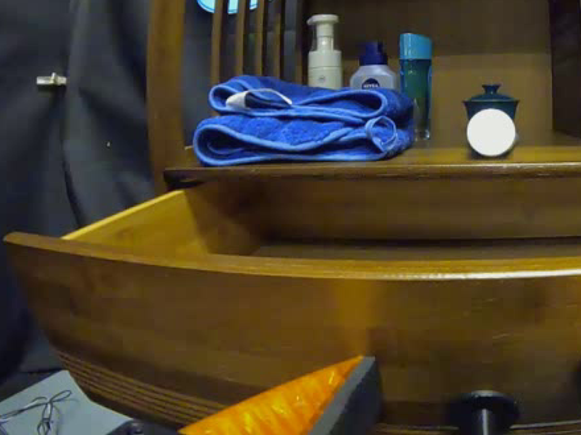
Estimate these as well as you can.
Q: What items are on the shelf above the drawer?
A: Folded blue towels, bottles, a lidded pot, a round white object
Q: Give the depth of pixel 124,110 relative to the camera.
A: around 124 cm
Q: Measured from the camera, is the countertop at 577,157 farther than the folded blue towel at 301,121? Yes or no?
A: no
Q: what depth is the lidded cup at 490,121 at
A: around 30 cm
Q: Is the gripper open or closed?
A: Can't tell; only part of it is visible
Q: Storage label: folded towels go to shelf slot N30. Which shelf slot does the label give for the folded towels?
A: The label gives shelf slot N30.
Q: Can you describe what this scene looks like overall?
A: A brown wooden cabinet has one drawer pulled out, with a shelf above it. Folded blue cloth, some bottles and a dark green lidded pot sit on the shelf. Dark fabric hangs on the left, and an orange and black gripper part shows at the bottom.
Q: Say the depth of the pulled-out brown wooden drawer at 472,318.
A: around 13 cm
